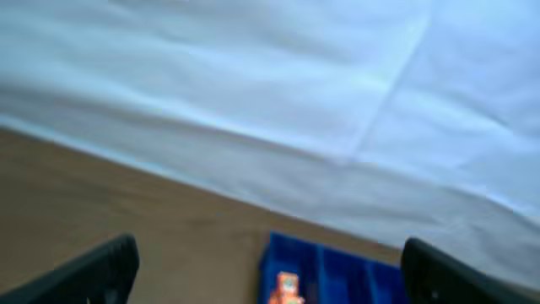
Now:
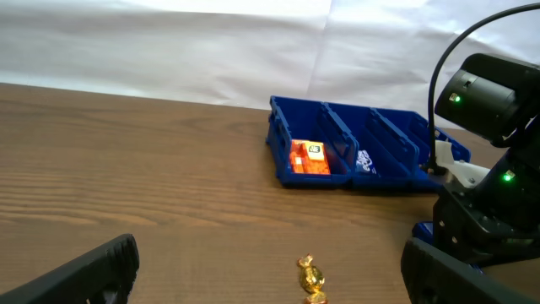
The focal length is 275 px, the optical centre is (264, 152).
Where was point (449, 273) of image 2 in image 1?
on the gripper
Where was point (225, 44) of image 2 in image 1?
[245, 157]
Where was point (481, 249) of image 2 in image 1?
out of view
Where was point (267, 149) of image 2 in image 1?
[257, 274]
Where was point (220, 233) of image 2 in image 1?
out of view
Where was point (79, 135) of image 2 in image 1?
[95, 231]
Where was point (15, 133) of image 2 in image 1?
[46, 221]
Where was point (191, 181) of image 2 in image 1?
out of view
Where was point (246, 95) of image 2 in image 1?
[257, 197]
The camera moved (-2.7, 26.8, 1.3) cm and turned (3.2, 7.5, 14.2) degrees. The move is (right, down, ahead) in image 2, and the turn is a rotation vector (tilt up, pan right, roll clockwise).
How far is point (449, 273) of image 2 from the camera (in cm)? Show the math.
In image 1: it moves with the camera, so can't triangulate
Depth ≈ 7.1 cm
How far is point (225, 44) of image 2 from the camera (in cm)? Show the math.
In image 1: (245, 157)
Lens distortion: small
Without the rotation = (245, 157) rotated by (-3.2, -7.5, -14.2) degrees = (212, 182)
Parallax in y = 182 - 44 = 138 px
Pixels from centre = 182 - 152 = 30 px
Depth = (focal length · move down - pixels from centre · move ahead) / parallax = (275 · 26.8 - 30 · 1.3) / 138 = (7370 - 39) / 138 = 7331 / 138 = 53.1 cm
